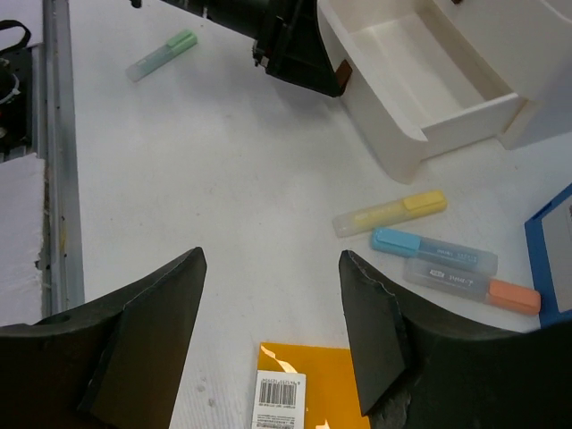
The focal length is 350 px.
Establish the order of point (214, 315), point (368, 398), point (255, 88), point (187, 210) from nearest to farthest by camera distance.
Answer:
point (368, 398), point (214, 315), point (187, 210), point (255, 88)

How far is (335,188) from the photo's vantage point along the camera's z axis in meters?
0.391

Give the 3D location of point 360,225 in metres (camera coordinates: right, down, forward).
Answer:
(0.076, 0.006, 0.360)

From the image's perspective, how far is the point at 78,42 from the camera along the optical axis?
1.821ft

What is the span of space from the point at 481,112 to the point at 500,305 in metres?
0.183

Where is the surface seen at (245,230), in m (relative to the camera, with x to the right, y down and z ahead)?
(-0.044, 0.011, 0.378)

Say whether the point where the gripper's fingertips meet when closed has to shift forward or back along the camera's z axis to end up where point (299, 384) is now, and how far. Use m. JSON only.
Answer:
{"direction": "forward", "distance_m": 0.145}

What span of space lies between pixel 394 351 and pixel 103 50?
629 millimetres

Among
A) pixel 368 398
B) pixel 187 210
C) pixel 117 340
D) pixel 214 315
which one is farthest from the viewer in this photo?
pixel 187 210

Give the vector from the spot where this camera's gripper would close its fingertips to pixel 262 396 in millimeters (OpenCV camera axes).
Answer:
(-14, 131, 142)

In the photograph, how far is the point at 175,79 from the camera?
495 millimetres

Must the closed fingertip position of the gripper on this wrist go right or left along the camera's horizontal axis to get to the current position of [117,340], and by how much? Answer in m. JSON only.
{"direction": "left", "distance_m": 0.030}

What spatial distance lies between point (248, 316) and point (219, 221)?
11.1 centimetres

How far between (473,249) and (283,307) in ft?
0.627

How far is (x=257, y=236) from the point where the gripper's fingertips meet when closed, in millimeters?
225

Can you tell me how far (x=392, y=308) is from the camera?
0.085 meters

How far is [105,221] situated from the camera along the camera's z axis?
0.400 m

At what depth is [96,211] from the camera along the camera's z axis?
1.335 ft

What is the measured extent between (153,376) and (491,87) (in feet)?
1.613

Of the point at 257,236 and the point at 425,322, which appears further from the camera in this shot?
the point at 257,236

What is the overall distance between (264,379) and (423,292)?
0.167 meters

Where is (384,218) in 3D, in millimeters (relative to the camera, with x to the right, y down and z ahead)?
(101, -1, 359)

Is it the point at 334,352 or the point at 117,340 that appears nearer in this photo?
the point at 117,340

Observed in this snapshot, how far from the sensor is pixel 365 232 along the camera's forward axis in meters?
0.364

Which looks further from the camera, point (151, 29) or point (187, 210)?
point (151, 29)

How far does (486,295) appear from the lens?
313mm

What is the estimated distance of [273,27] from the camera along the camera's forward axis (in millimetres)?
334
